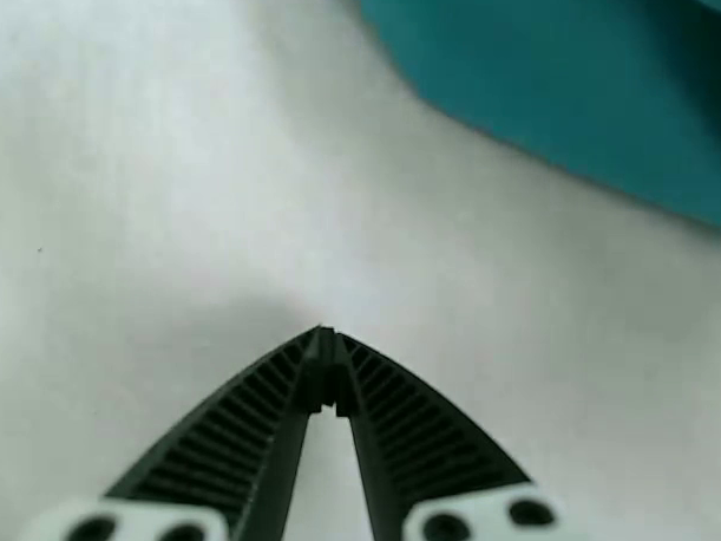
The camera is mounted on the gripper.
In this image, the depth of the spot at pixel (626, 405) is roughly 0.139 meters.
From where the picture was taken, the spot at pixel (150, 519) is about 0.073 meters away.
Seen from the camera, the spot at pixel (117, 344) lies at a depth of 0.147 meters.
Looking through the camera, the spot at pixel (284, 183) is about 0.152 meters away.
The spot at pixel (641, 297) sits 0.143 meters from the camera.
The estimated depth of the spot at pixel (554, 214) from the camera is 0.147 meters.
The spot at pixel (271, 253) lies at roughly 0.149 meters from the camera.
